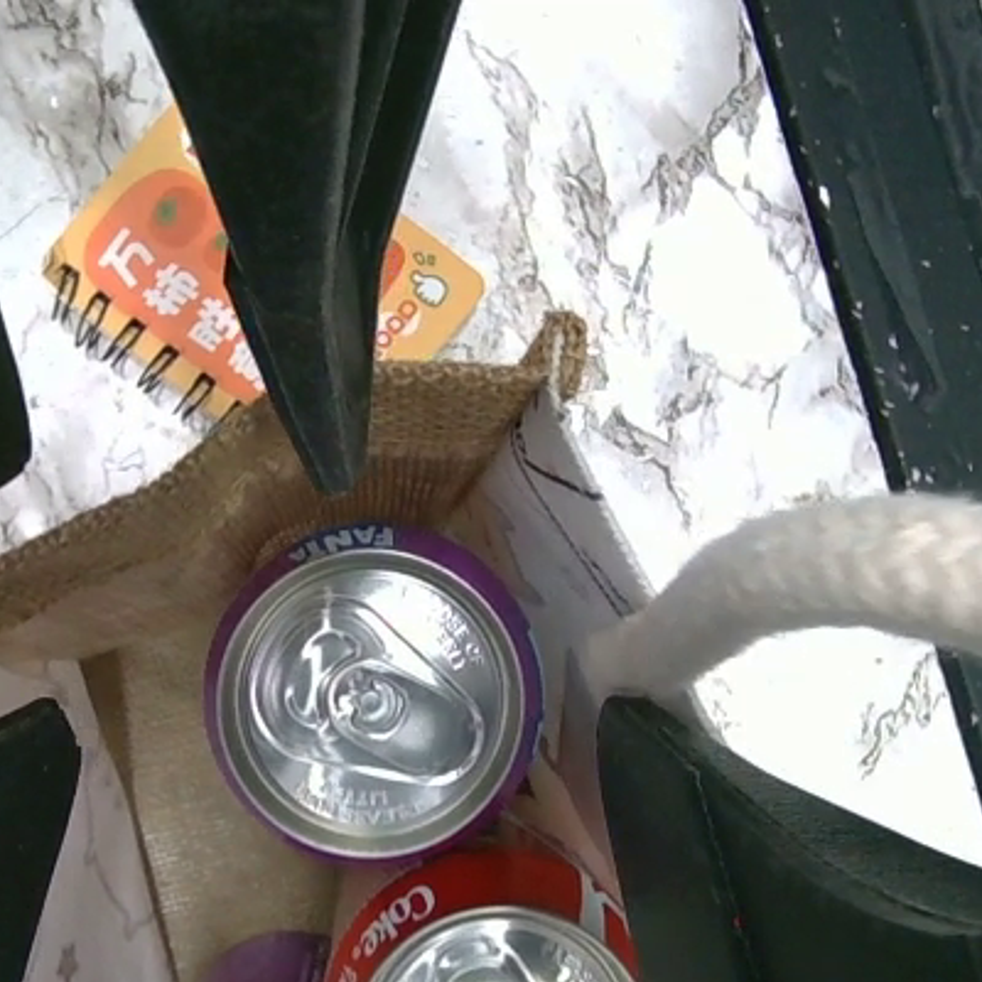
3 cm wide hole, the purple Fanta can at (376, 673) pass or not
Answer in JSON.
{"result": false}
Range to the purple Fanta can at (376, 673)? Give it in cm. Answer in JSON.
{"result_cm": 16.8}
